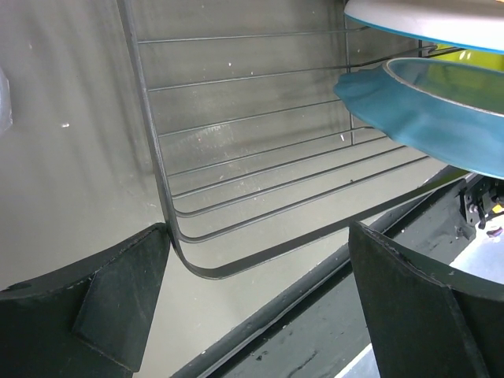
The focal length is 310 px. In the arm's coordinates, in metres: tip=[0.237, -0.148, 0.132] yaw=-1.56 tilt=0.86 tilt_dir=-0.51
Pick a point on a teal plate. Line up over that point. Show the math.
Teal plate: at (439, 108)
Going straight down, the gripper lands at: (187, 194)
Offset right in the image ≈ 0.120 m
Offset up in the image ≈ 0.062 m
Image right, in the arm's axes = (cos(yaw), sin(yaw)) = (cos(-1.56), sin(-1.56)) = (0.011, -1.000)
Image up, in the arm's axes = (-sin(yaw), cos(yaw)) = (1.000, 0.011)
Move = offset right × image right + offset up × image up = 0.120 × (0.011, -1.000) + 0.062 × (1.000, 0.011) = (0.063, -0.119) m
Goal = tip + move = (0.237, -0.148) + (0.063, -0.119) = (0.300, -0.267) m
Distance to move = √(0.063² + (-0.119)²) = 0.135 m
Already lined up (within 0.02 m)? 0.135 ≥ 0.02, so no
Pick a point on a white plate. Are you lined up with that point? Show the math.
White plate: at (471, 24)
Going straight down, the gripper lands at: (187, 194)
Offset right in the image ≈ 0.119 m
Offset up in the image ≈ 0.105 m
Image right, in the arm's axes = (cos(yaw), sin(yaw)) = (cos(-1.56), sin(-1.56)) = (0.011, -1.000)
Image up, in the arm's axes = (-sin(yaw), cos(yaw)) = (1.000, 0.011)
Move = offset right × image right + offset up × image up = 0.119 × (0.011, -1.000) + 0.105 × (1.000, 0.011) = (0.106, -0.118) m
Goal = tip + move = (0.237, -0.148) + (0.106, -0.118) = (0.343, -0.266) m
Distance to move = √(0.106² + (-0.118)²) = 0.159 m
Lined up (within 0.02 m)? 0.159 ≥ 0.02, so no
